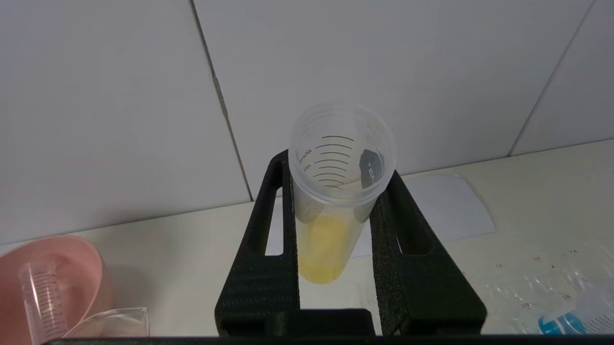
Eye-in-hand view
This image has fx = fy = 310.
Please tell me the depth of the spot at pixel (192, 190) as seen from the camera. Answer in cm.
42.4 cm
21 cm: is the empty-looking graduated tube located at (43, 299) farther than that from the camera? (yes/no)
yes
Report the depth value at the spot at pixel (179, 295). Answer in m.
0.365 m
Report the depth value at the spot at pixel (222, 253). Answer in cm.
40.1 cm
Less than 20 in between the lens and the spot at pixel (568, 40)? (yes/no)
yes
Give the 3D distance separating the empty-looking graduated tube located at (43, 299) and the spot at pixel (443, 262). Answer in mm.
406 mm
